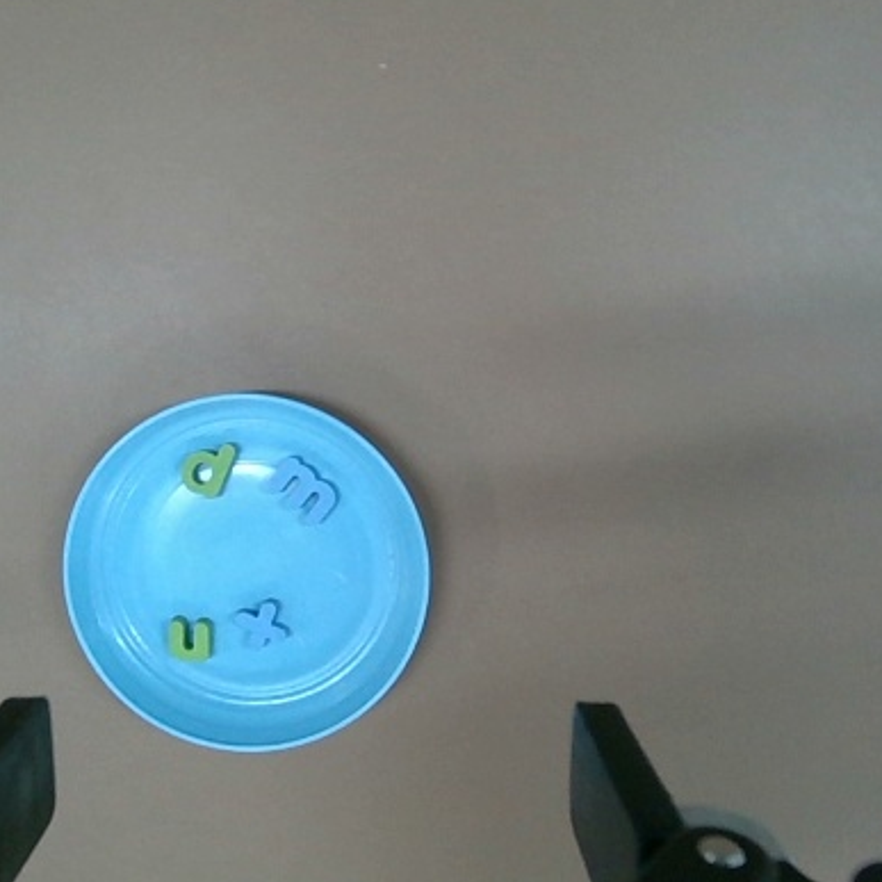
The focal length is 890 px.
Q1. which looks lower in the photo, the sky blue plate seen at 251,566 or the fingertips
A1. In the photo, the fingertips appear lower than the sky blue plate seen at 251,566.

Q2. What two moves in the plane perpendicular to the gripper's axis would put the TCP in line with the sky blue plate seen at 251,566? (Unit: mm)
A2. The sideways and vertical offset from the gripper's axis to the sky blue plate seen at 251,566 is 55 mm left and 51 mm down.

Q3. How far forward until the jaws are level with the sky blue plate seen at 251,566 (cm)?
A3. The approach-axis offset between the TCP and the sky blue plate seen at 251,566 is 33.1 cm.

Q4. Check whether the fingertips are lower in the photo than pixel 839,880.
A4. No.

